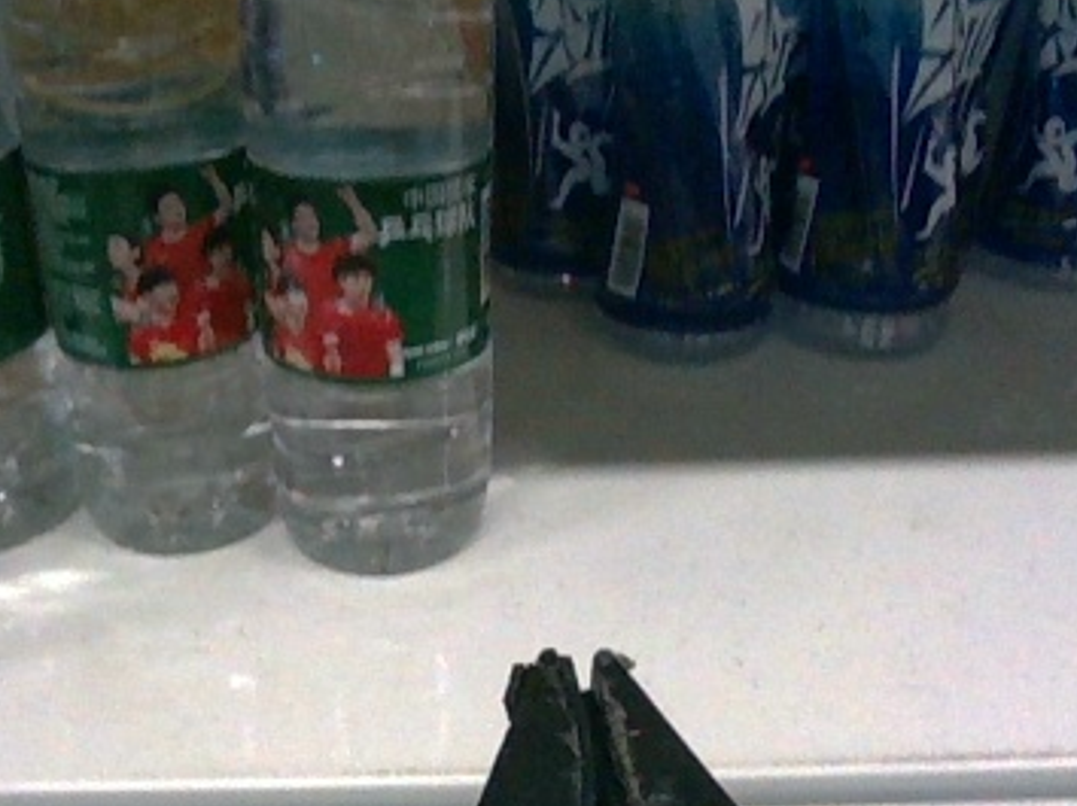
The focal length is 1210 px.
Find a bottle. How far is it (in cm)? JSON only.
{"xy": [366, 1], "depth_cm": 27.4}
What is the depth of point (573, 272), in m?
0.507
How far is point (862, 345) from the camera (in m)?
0.461
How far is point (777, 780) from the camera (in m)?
0.277
